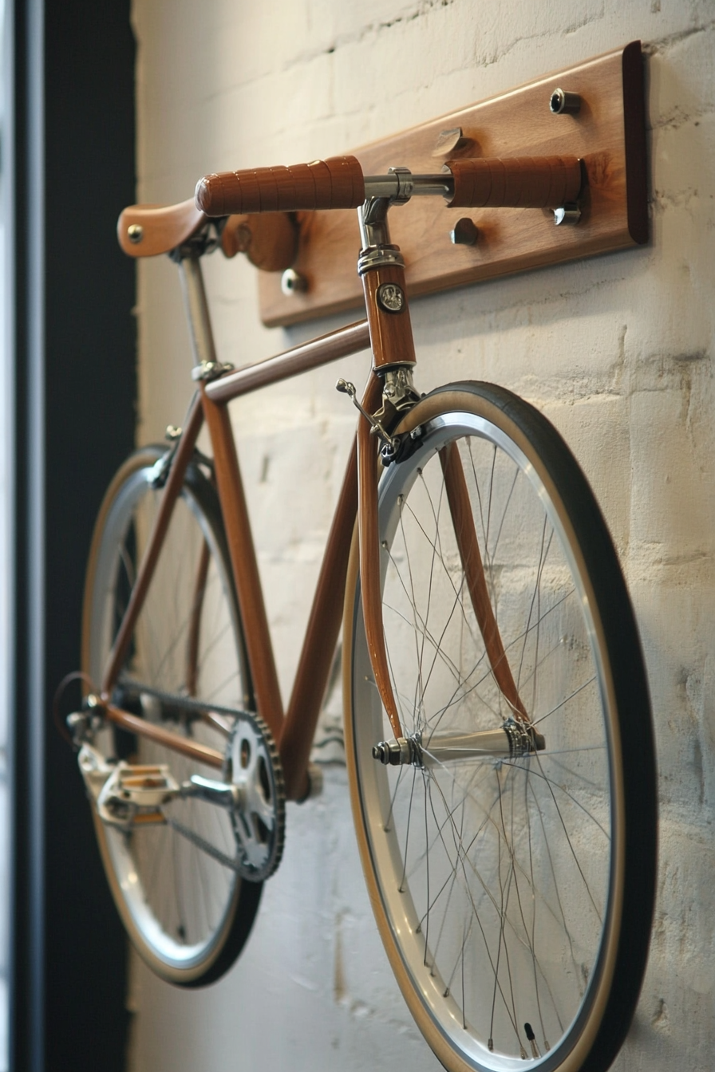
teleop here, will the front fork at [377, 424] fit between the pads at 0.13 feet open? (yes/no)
No.
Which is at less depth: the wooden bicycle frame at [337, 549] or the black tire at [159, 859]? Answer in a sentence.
The wooden bicycle frame sits closer.
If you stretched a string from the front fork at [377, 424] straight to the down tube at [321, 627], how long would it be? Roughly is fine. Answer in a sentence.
The distance is about 1 foot.
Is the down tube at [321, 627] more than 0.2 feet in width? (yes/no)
No.
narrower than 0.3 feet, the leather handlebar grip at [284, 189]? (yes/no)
Yes.
